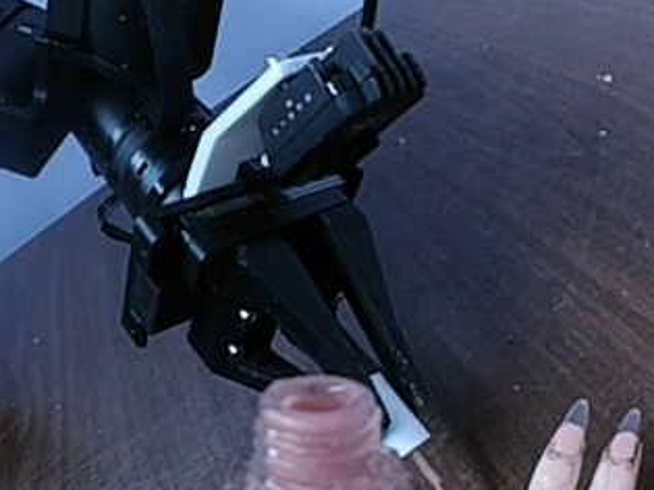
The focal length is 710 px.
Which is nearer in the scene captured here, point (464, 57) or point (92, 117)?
point (92, 117)

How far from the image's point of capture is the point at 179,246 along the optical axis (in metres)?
0.241

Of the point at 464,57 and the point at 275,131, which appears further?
the point at 464,57

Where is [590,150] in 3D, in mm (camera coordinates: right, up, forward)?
(143, 50, 363)

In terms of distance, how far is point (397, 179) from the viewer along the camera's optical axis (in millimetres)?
435

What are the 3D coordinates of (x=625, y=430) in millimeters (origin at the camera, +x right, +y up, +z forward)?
(97, -62, 212)

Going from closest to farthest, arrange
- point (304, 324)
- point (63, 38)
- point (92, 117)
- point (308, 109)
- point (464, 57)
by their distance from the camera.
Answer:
point (308, 109) < point (304, 324) < point (63, 38) < point (92, 117) < point (464, 57)

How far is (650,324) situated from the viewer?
26.5 cm

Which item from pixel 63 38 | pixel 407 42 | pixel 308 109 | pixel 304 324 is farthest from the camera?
pixel 407 42

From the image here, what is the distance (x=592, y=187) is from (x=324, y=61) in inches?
7.63

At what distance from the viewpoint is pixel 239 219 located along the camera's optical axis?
243 mm

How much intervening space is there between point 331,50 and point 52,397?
13.57 inches

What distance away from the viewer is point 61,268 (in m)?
0.595

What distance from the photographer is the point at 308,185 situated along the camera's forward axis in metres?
0.274

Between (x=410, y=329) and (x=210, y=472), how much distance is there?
4.68 inches

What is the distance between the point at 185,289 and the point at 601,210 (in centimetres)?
20.1

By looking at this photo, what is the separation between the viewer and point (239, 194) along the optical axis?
25.4cm

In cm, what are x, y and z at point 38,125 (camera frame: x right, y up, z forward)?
(-12.5, 5.1, 28.6)

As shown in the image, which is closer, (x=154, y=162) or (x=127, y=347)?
(x=154, y=162)

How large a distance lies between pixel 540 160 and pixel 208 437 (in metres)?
0.232

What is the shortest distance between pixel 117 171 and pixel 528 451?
0.200m

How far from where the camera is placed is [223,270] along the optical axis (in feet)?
0.803

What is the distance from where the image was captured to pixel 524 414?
268 mm
